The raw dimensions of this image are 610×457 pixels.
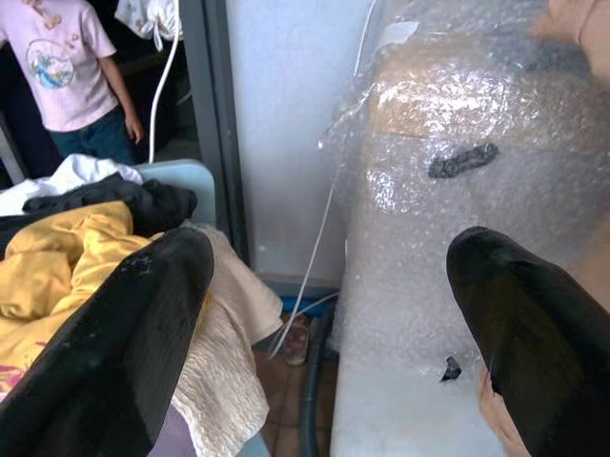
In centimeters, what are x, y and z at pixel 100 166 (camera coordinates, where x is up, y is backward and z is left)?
(8.0, -49.2, 26.8)

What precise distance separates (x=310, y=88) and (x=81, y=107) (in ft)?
2.61

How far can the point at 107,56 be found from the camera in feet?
3.90

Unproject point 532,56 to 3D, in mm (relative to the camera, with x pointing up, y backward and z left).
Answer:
(128, -286, -167)

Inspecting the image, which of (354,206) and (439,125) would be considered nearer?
(439,125)

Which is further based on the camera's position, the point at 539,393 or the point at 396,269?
the point at 396,269

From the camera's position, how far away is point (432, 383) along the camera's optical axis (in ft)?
1.37

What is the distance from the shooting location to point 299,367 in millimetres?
971

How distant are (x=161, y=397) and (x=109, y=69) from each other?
1401 millimetres

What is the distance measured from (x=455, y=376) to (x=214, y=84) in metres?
0.75

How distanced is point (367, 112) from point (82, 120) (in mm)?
1208

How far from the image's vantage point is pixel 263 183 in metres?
1.00

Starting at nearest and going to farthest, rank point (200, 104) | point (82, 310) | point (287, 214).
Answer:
point (82, 310) < point (200, 104) < point (287, 214)

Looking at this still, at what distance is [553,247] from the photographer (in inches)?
13.06

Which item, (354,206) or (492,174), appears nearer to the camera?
(492,174)

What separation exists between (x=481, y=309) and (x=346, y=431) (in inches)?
24.24

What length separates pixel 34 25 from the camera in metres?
1.02

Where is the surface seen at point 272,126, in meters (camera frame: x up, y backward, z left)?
(0.245, -0.924, 0.088)

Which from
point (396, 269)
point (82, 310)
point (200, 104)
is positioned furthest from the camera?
point (200, 104)

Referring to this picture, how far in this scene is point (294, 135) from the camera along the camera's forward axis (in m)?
0.93

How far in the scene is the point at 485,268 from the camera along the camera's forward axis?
84 millimetres

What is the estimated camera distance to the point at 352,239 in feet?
1.37

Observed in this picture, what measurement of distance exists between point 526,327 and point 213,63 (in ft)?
2.90
